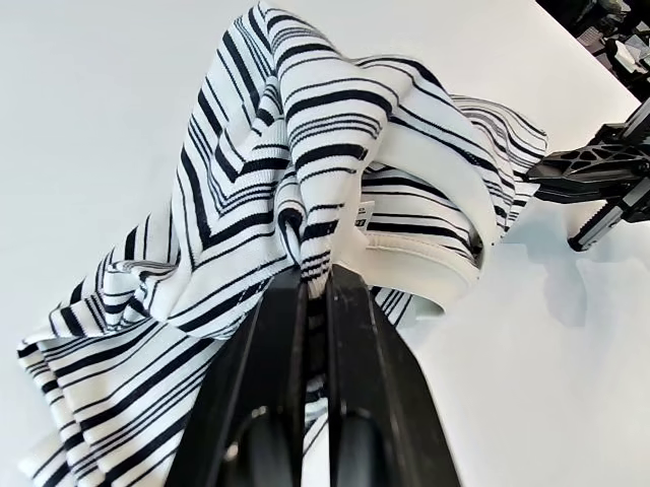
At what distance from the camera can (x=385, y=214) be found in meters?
0.119

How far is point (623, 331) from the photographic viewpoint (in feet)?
0.837

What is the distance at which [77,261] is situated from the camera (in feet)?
0.442

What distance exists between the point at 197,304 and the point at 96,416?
63 mm

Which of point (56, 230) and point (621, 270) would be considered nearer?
point (56, 230)

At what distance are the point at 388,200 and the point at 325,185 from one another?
44mm

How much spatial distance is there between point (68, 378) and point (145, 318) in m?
0.037

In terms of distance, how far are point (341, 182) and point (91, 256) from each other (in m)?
0.123

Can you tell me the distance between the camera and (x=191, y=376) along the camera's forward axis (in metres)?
0.120

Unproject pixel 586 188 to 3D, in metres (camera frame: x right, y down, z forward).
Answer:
(0.180, -0.050, 0.214)

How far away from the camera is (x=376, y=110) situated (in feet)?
0.305

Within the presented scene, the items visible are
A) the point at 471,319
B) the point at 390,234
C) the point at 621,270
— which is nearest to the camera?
the point at 390,234

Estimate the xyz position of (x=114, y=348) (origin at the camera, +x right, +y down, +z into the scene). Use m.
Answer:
(-0.088, 0.036, 0.127)

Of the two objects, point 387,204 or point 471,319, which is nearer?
point 387,204

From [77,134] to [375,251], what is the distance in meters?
0.171

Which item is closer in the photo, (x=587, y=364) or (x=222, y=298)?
(x=222, y=298)

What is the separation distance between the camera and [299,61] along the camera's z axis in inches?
3.89

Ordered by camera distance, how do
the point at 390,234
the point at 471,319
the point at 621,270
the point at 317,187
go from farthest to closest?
the point at 621,270 → the point at 471,319 → the point at 390,234 → the point at 317,187

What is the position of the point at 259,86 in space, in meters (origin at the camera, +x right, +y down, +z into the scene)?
(-0.028, -0.072, 0.128)

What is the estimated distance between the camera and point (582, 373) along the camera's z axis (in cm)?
22.2

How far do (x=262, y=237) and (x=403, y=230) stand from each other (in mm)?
55

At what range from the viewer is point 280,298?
0.069m

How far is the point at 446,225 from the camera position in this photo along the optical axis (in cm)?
12.2
